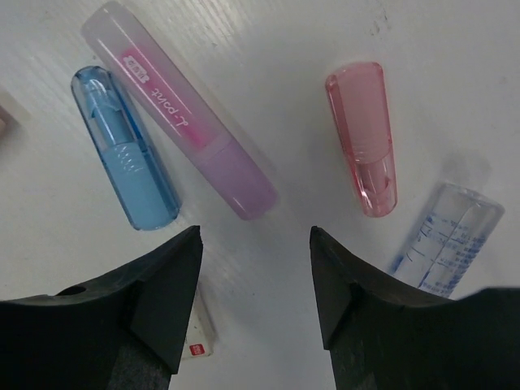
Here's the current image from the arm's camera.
- the pink marker located at (x=354, y=87) span across: 2.5 centimeters
- the pink marker located at (x=354, y=87) max extent: 8.5 centimeters
